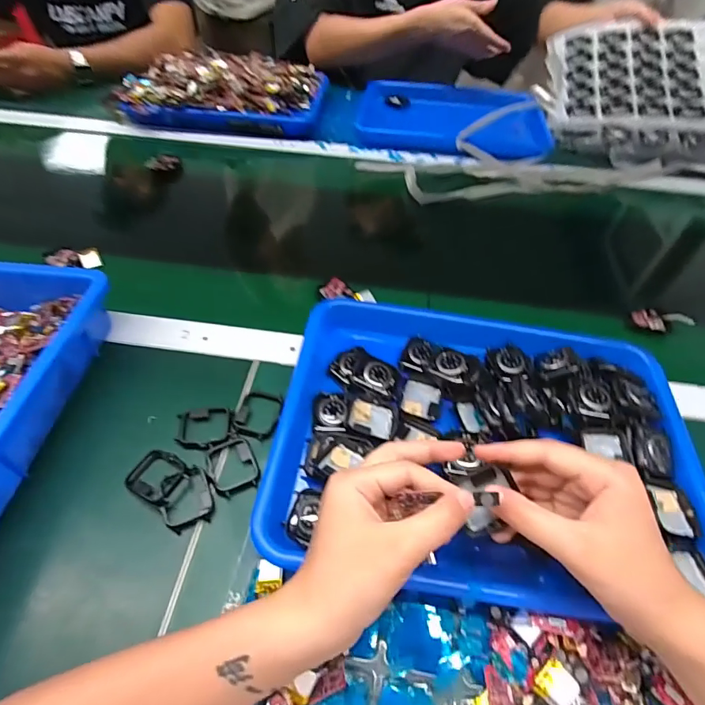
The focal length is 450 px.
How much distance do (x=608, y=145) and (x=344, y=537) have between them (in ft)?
2.49

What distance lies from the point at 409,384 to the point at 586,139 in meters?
0.59

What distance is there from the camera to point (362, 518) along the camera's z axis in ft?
0.79

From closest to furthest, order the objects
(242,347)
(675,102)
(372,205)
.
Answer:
(242,347), (675,102), (372,205)

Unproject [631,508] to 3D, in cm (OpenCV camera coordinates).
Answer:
(15.4, 8.6, 24.6)

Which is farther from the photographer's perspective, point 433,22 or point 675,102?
point 433,22

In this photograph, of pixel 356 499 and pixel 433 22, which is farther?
pixel 433 22

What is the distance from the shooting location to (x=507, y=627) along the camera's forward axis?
0.29 meters

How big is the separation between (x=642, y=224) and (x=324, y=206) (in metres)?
1.21

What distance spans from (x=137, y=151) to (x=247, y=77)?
714mm

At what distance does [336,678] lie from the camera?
269mm

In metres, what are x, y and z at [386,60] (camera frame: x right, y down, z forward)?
(0.077, -0.667, 1.017)

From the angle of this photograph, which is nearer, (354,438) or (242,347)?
(354,438)

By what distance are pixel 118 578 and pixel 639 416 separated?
41.6 cm

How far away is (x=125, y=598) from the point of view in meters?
0.31

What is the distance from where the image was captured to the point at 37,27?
1.09 metres

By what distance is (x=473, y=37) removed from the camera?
31.39 inches

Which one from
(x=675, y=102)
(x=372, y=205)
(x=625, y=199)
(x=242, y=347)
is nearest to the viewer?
(x=242, y=347)

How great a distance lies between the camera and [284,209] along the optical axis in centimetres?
154.8

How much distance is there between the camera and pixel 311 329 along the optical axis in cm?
40.8

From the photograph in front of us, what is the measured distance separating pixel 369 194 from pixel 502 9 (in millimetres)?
512

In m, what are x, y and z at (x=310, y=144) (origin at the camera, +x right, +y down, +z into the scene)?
(-0.070, -0.345, 0.738)

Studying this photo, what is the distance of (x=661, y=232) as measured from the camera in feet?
5.11
